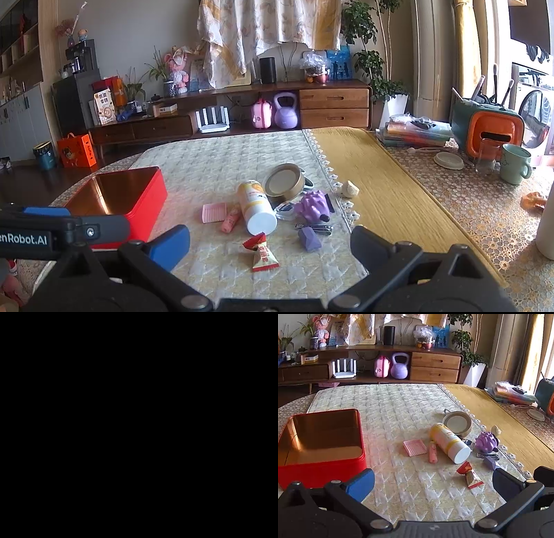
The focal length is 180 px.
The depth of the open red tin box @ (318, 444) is 39.5 centimetres.
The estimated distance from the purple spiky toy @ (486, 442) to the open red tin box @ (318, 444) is 39.5 centimetres.
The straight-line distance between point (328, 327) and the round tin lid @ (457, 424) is 198.7 centimetres.
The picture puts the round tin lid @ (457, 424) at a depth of 46.5 centimetres.
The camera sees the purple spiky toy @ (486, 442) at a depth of 39.7 centimetres.
